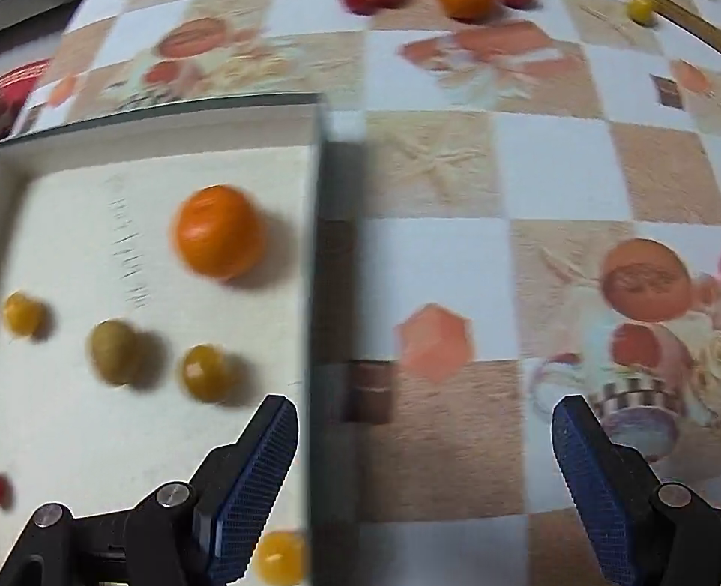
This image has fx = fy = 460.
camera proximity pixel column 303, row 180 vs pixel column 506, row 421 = Pixel column 506, row 421.
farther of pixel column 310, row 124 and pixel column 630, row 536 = Pixel column 310, row 124.
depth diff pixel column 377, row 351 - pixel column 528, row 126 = -2.9 cm.
